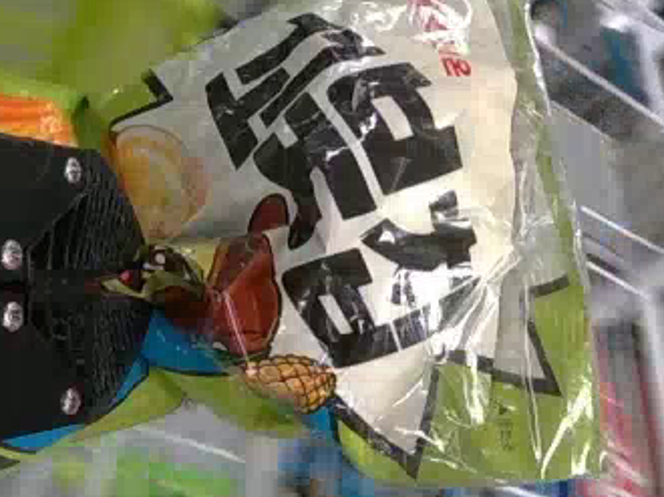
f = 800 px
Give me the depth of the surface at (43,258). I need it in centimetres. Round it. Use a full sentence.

From the lens, the surface at (43,258) is about 15 centimeters away.

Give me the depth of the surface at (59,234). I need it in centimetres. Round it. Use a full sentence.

From the lens, the surface at (59,234) is about 15 centimeters away.

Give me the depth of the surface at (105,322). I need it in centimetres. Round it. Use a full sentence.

From the lens, the surface at (105,322) is about 16 centimeters away.

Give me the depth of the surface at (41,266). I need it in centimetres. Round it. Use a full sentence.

From the lens, the surface at (41,266) is about 15 centimeters away.

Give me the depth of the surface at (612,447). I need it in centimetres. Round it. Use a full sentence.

From the lens, the surface at (612,447) is about 42 centimeters away.

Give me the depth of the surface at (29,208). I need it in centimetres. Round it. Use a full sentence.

From the lens, the surface at (29,208) is about 14 centimeters away.

